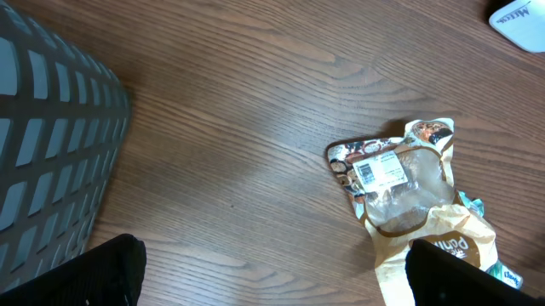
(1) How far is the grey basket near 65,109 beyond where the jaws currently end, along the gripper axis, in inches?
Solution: 3.4 inches
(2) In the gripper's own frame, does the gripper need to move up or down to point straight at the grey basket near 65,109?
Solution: Up
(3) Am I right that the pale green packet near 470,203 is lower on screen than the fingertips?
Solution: No
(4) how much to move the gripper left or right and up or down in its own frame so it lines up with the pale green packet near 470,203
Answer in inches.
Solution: Right 9.9 inches, down 5.5 inches
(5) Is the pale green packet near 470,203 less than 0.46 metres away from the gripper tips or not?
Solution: Yes
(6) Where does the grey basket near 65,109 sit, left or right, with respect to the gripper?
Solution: Left
